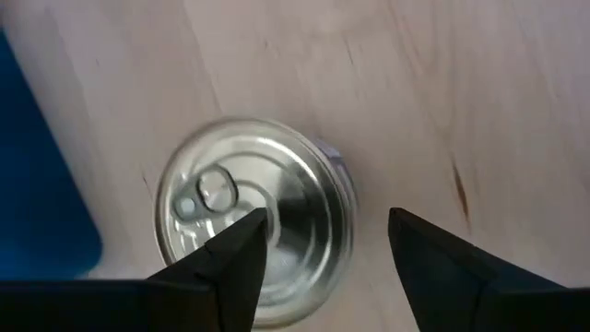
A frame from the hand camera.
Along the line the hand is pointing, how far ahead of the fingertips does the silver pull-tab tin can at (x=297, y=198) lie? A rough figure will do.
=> 0.01 m
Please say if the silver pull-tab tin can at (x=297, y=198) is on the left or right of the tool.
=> left
